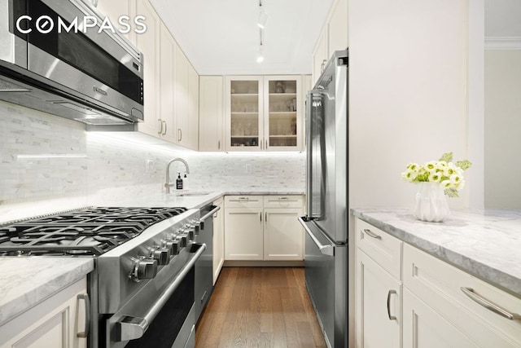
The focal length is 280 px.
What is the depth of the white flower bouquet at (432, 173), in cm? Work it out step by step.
Endpoints: (407, 165), (464, 186)
Real span: about 26.4 cm
Span in the image = sqrt((464 - 407)^2 + (186 - 165)^2) = 61 px
Distance = focal length * real span / span in the image = 280 * 26.4 / 61 = 121.2 cm
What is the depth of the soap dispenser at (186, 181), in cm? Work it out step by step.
Endpoints: (185, 173), (185, 190)
Real span: about 19.9 cm
Span in the image = 190 - 173 = 17 px
Distance = focal length * real span / span in the image = 280 * 19.9 / 17 = 327.8 cm
